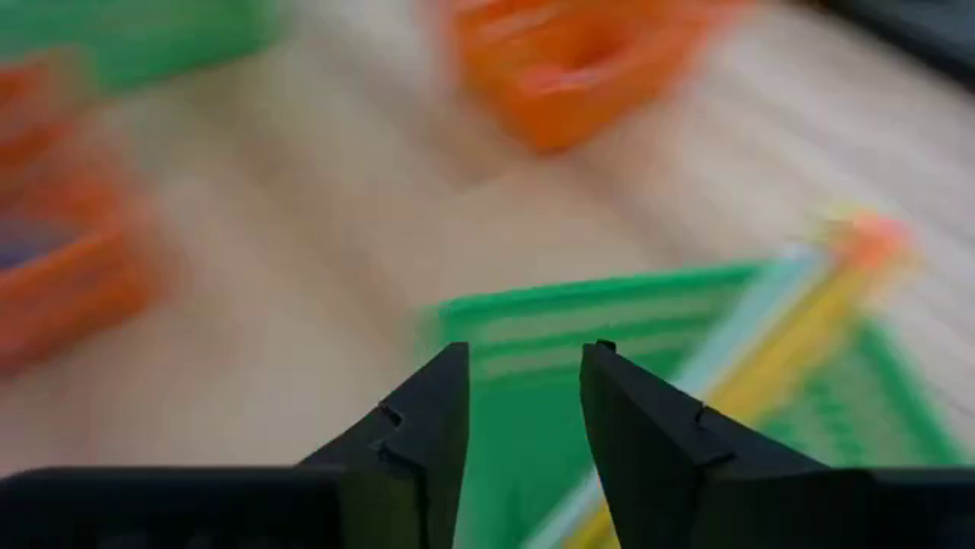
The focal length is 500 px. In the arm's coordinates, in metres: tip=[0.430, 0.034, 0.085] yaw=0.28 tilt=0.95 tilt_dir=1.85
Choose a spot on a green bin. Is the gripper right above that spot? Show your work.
Green bin: pixel (640, 336)
Going straight down, the gripper lands at: (514, 465)
Offset right in the image: about 0.051 m
Offset up in the image: about 0.046 m
Image right, in the arm's axes = (cos(yaw), sin(yaw)) = (cos(0.28), sin(0.28)) = (0.961, 0.276)
Image up, in the arm's axes = (-sin(yaw), cos(yaw)) = (-0.276, 0.961)
Move = offset right * image right + offset up * image up = 0.051 * (0.961, 0.276) + 0.046 * (-0.276, 0.961) = (0.036, 0.058) m
New position = tip + move = (0.430, 0.034) + (0.036, 0.058) = (0.466, 0.092) m
Length of the move = sqrt(0.036^2 + 0.058^2) = 0.068 m
Lined up (within 0.02 m)? 0.068 >= 0.02, so no
